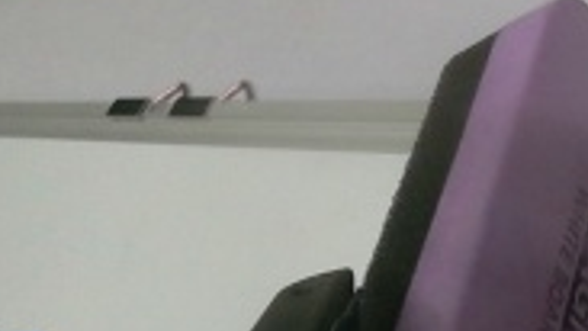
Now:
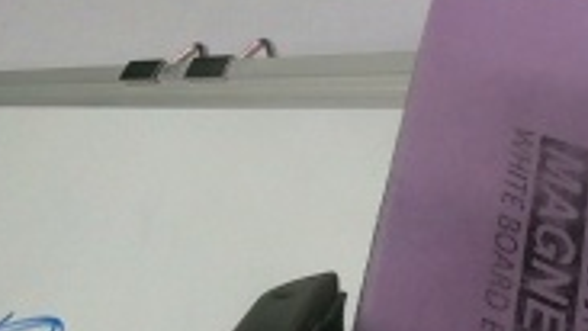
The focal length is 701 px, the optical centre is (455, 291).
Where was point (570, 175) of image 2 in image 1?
moved
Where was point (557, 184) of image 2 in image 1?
moved
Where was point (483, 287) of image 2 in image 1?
moved
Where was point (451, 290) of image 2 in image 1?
moved
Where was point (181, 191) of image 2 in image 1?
[163, 221]
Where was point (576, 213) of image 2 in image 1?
moved
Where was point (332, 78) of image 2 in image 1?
[307, 122]
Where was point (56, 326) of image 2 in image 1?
out of view
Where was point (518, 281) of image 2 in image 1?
moved
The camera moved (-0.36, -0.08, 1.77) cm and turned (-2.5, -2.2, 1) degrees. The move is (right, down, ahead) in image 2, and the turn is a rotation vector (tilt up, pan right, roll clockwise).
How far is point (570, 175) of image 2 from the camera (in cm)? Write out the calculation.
Match in image 1: it moved, so can't triangulate
Depth by eye ≈ 9.8 cm
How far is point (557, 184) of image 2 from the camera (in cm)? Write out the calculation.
Match in image 1: it moved, so can't triangulate
Depth by eye ≈ 9.8 cm
